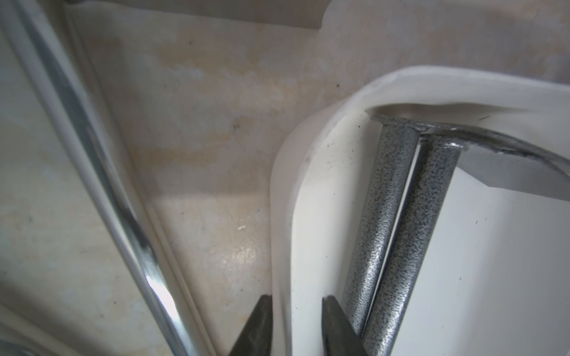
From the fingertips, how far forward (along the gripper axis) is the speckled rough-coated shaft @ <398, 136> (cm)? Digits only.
5.9

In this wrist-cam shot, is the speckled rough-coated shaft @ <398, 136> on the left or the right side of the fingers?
right

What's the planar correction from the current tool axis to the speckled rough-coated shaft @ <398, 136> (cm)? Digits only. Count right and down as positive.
(6.7, -5.7)

